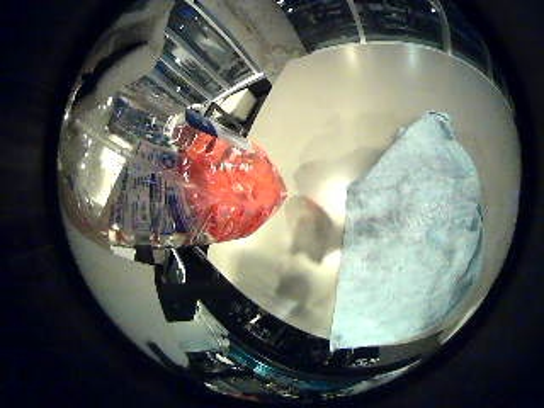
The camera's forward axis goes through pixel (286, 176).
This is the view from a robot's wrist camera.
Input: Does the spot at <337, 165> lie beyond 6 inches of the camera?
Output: Yes
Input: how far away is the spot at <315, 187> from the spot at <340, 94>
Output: 10.9 inches
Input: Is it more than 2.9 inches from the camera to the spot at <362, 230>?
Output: Yes
